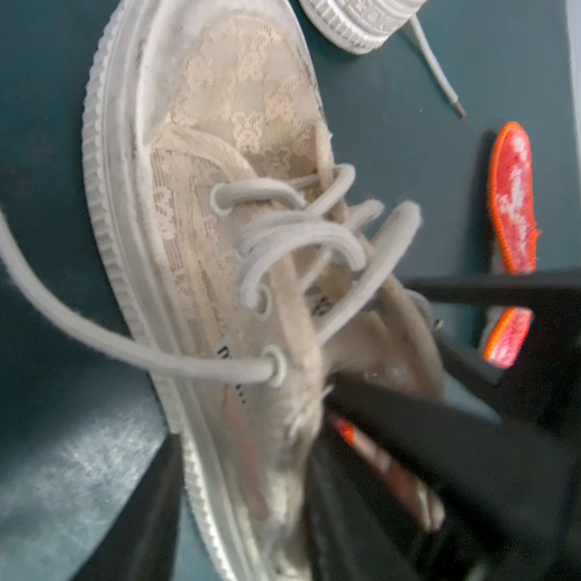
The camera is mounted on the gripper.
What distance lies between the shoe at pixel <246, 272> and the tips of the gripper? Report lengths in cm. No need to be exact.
5

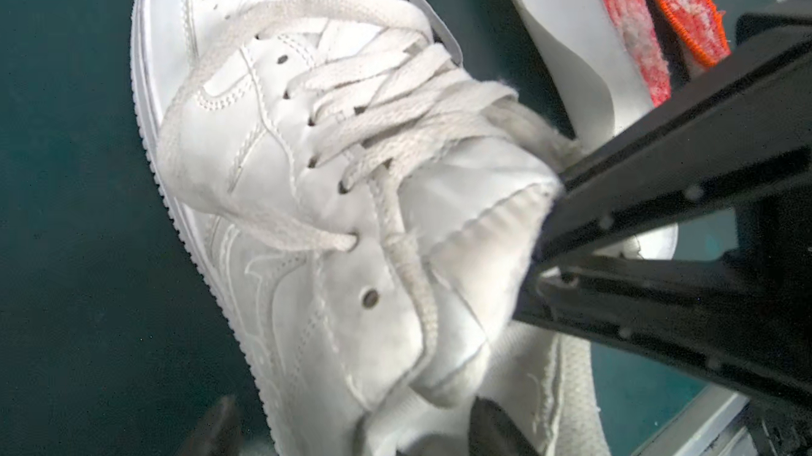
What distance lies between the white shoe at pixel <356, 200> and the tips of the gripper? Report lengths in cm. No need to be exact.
5

